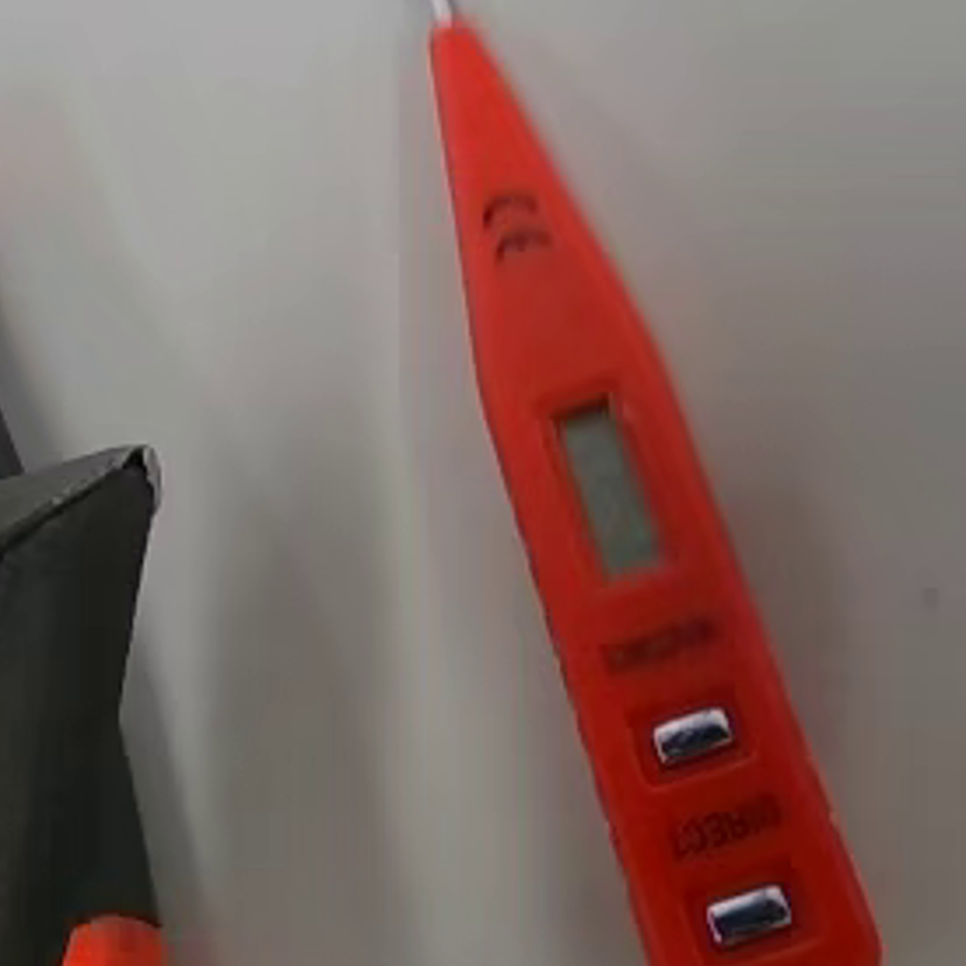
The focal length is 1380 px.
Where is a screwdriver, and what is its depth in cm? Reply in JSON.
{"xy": [747, 901], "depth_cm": 10.7}
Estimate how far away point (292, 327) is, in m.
0.146
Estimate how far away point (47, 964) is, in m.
0.077
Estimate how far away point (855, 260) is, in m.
0.137
